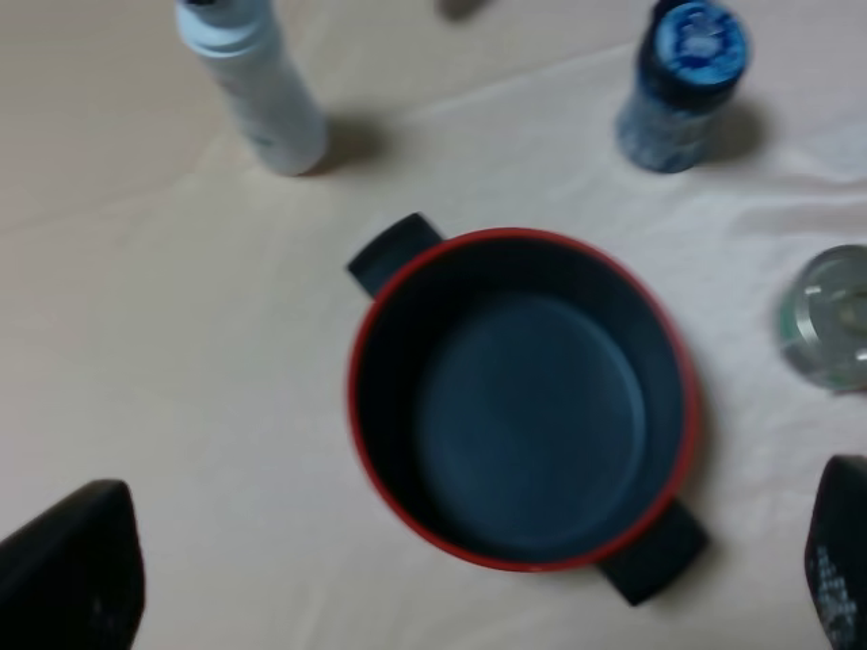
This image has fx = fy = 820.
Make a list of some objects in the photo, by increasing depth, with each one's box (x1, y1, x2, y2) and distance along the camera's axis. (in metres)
- white spray bottle: [176, 0, 328, 175]; 0.330 m
- blue bottle: [616, 0, 749, 173]; 0.364 m
- metal can: [778, 245, 867, 391]; 0.378 m
- black pot: [348, 215, 706, 604]; 0.405 m

